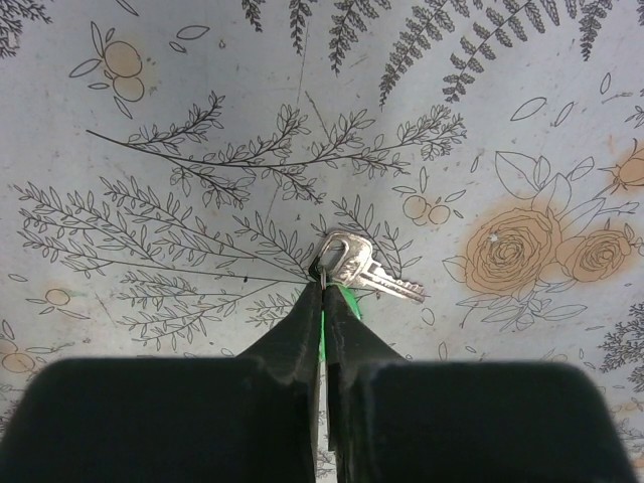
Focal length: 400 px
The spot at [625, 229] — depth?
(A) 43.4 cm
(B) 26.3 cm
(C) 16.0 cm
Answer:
(C)
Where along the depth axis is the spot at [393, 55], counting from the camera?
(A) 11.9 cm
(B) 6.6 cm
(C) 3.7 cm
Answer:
(A)
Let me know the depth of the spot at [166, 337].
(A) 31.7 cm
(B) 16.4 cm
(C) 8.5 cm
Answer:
(B)
